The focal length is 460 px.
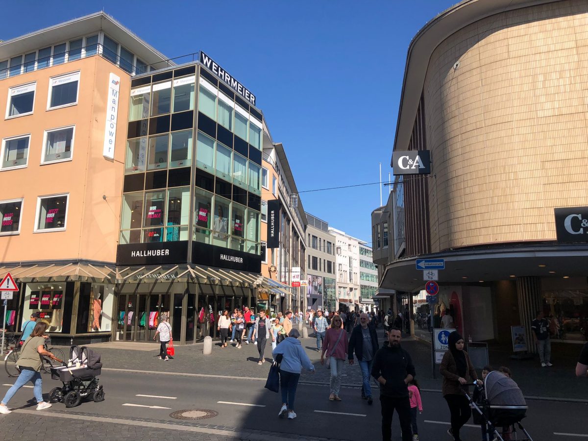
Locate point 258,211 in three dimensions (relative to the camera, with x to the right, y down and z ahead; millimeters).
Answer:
(-2342, -573, 30766)

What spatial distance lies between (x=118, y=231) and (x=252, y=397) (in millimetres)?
17403

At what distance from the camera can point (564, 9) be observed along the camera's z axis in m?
16.6

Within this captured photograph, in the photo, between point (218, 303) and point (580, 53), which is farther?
point (218, 303)

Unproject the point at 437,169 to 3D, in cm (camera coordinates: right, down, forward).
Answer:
(604, -213, 1931)

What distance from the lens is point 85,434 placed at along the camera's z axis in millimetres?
7086

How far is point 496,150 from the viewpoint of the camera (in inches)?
658

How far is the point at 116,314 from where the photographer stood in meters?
24.2

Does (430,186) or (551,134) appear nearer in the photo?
(551,134)

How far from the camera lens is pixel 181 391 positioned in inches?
439

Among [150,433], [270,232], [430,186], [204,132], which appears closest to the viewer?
[150,433]

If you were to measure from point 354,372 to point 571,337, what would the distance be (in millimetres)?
12432

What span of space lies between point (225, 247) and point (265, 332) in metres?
10.2

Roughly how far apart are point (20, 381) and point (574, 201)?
1642 cm

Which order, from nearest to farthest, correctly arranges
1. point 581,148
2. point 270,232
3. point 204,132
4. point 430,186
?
point 581,148, point 430,186, point 204,132, point 270,232

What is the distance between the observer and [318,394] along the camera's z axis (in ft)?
36.4

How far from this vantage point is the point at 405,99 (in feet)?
85.0

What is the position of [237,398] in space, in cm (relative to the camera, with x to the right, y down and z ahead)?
(-126, 400, 1033)

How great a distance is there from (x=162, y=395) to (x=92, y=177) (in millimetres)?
16253

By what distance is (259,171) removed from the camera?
31.5 meters

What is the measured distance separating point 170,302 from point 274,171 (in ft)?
71.1

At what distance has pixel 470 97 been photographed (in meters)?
17.8
